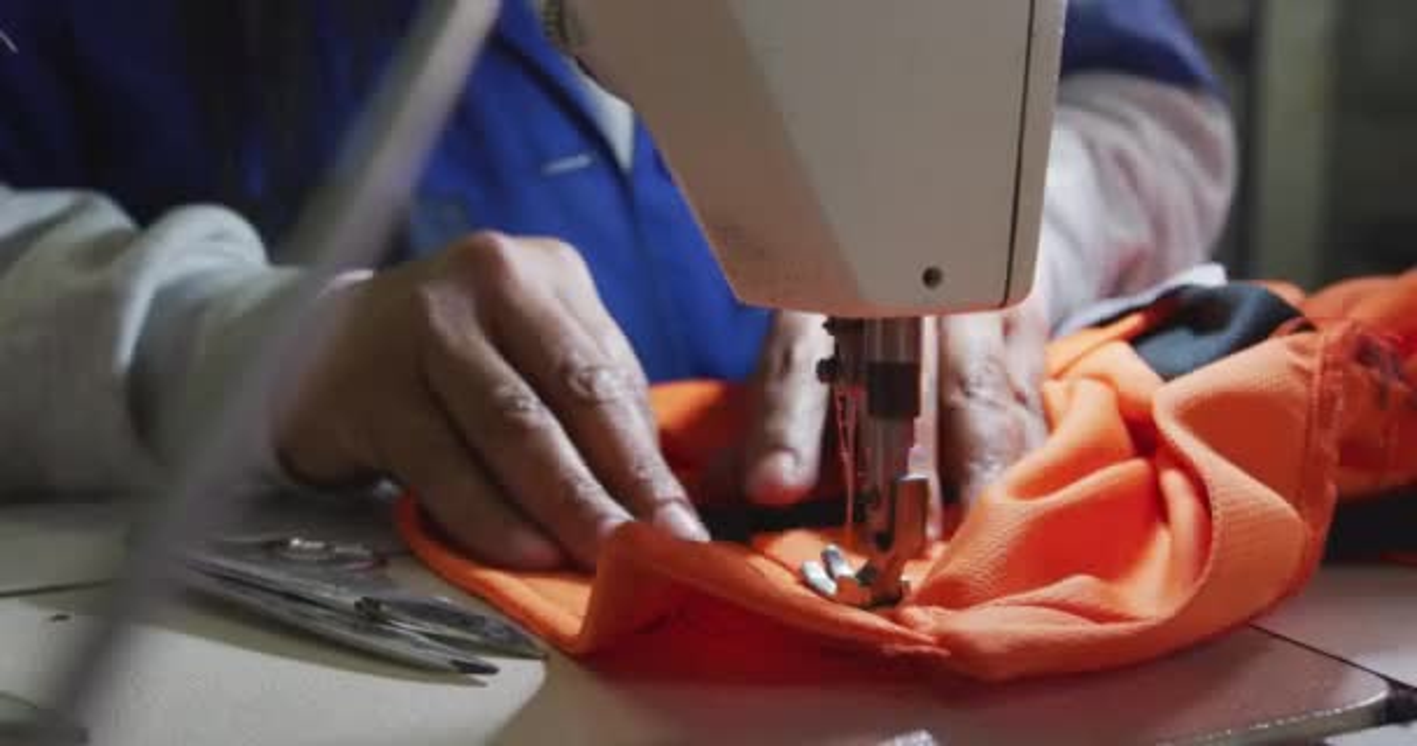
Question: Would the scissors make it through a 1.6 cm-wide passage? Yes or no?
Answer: no

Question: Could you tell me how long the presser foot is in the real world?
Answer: Probably 2.9 cm.

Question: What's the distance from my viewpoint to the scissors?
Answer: Approximately 66.7 cm.

